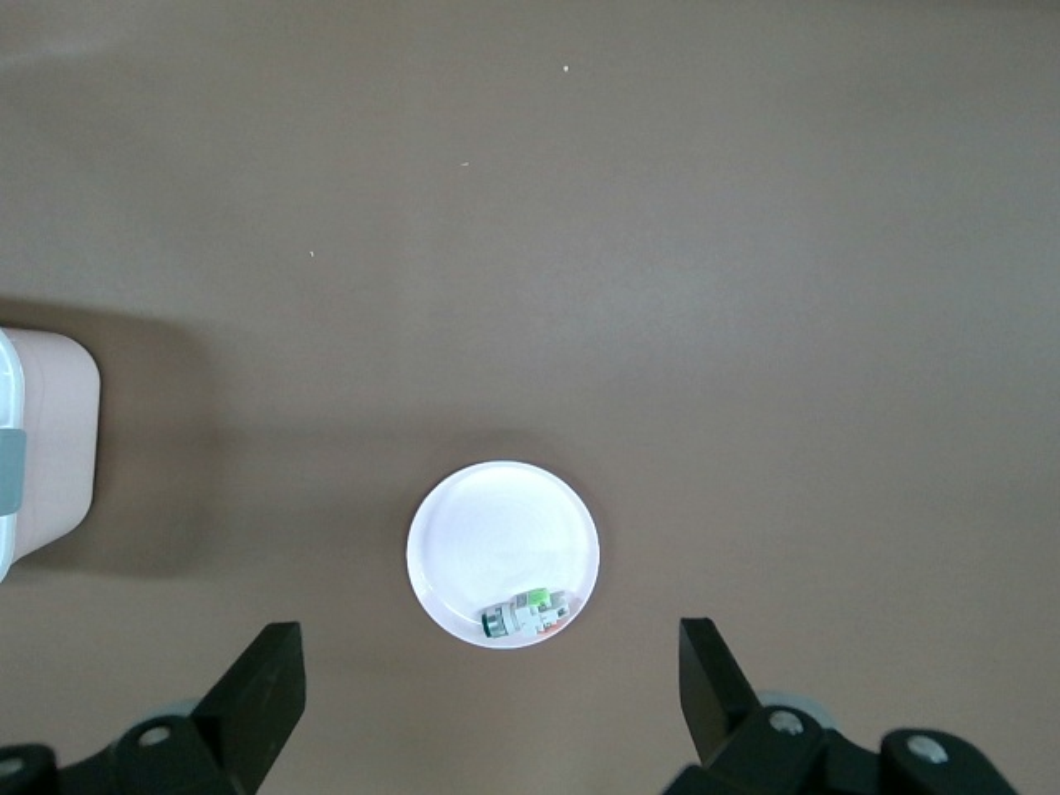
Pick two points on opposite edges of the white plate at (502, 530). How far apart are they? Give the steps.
Real size ≈ 18.2 cm
Opposite edges: (436, 621), (568, 489)
Apparent size = sqrt((568 - 436)^2 + (621 - 489)^2) = 187 px
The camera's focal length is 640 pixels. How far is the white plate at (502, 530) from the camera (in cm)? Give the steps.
Distance from the camera = focal length * real size / apparent size = 640 * 18.2 / 187 = 62.3 cm
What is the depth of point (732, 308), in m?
0.61
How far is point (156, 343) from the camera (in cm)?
61.2
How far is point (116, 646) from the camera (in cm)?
63.3
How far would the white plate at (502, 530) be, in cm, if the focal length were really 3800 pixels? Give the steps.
Distance from the camera = focal length * real size / apparent size = 3800 * 18.2 / 187 = 369.8 cm
